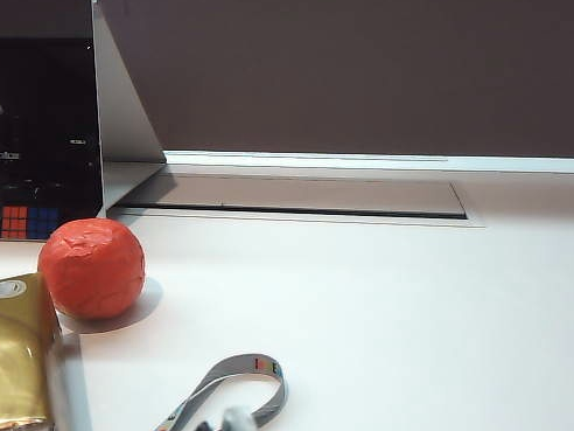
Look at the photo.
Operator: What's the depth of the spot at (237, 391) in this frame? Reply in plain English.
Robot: The range from the camera to the spot at (237, 391) is 12.6 inches.
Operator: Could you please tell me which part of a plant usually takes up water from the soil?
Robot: The roots usually take up water from the soil.
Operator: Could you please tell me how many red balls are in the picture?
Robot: There is one red ball in the picture.
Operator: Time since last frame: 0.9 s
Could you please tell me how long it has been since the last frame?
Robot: It has been 0.9 s since the last frame.
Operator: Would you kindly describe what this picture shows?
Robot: A white surface holds a round red object, part of a shiny gold item, a looped grey strap and a dark box with a Rubik's-cube-like pattern, with a dark panel behind them.
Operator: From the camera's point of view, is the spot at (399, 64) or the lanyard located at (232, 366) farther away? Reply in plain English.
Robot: Seen from the camera, of the lanyard located at (232, 366) and the spot at (399, 64) the further one is the spot at (399, 64).
